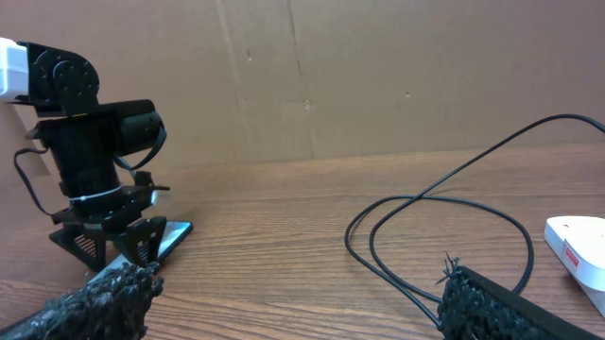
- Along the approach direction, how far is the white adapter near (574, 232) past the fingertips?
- 17.1 centimeters.
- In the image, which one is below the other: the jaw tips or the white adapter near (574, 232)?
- The jaw tips.
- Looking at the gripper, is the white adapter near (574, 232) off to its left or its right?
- Right.
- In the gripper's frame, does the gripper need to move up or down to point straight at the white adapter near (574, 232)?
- Down.
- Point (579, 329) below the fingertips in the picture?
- Yes.
